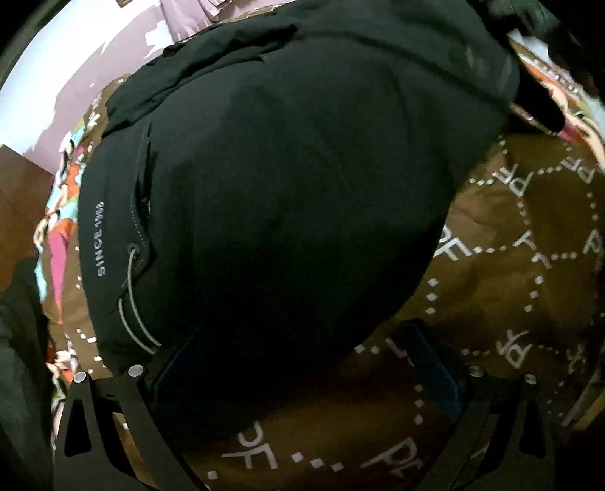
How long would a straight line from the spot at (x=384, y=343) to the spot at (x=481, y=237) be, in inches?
Looks like 3.9 inches.
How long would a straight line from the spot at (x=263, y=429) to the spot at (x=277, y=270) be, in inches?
Looks like 3.2 inches.
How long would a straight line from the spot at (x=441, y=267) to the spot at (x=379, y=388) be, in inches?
Looks like 3.2 inches.
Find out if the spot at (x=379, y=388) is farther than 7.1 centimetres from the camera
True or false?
true
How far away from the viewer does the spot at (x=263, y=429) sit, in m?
The camera is 0.090 metres from the spot at (x=263, y=429).
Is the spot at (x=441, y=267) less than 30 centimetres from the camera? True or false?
true
